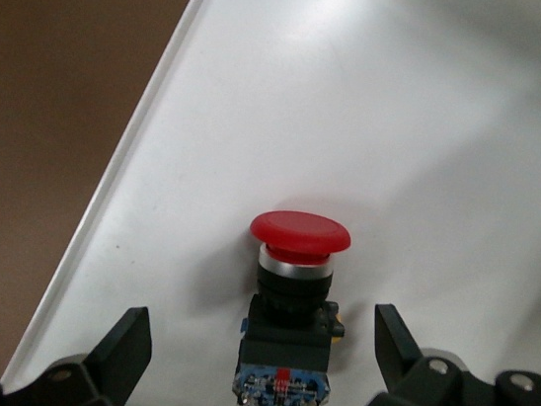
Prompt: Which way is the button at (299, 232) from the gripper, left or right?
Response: right

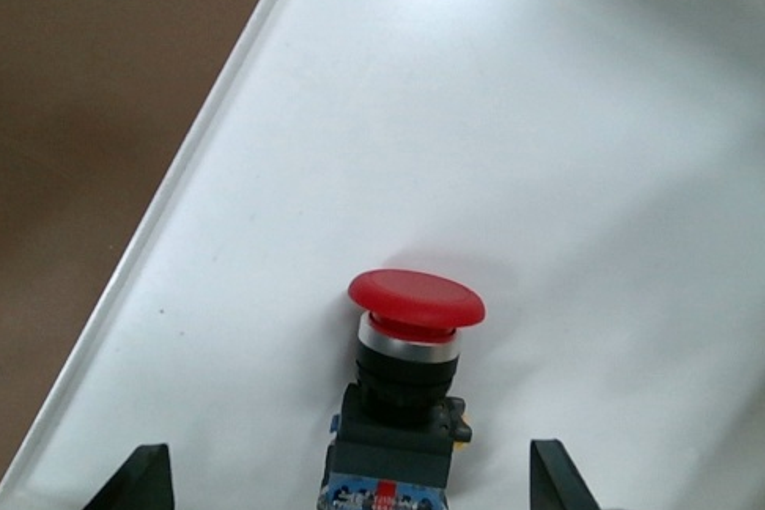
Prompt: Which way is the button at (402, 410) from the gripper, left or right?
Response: right

